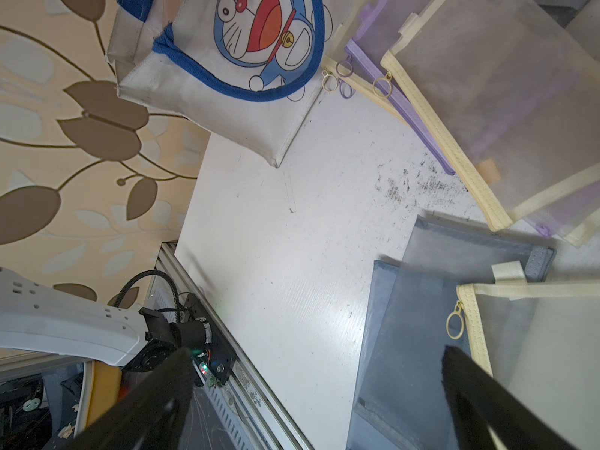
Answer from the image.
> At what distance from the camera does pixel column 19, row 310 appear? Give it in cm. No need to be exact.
It's 31 centimetres away.
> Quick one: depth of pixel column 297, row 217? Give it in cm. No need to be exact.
Around 42 centimetres.
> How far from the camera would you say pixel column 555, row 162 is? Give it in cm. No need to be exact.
That's 22 centimetres.
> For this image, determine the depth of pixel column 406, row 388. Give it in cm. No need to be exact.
Estimated at 28 centimetres.
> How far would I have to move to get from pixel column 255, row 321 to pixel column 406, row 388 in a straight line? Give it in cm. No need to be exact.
Looks like 27 centimetres.
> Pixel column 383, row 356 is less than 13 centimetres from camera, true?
No
